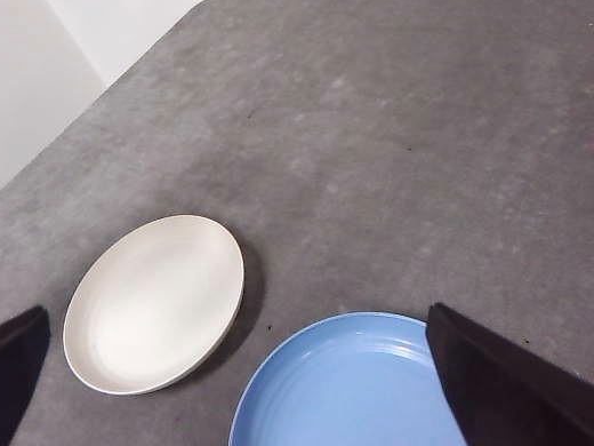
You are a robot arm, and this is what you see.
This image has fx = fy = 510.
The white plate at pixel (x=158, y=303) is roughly 20 centimetres across.
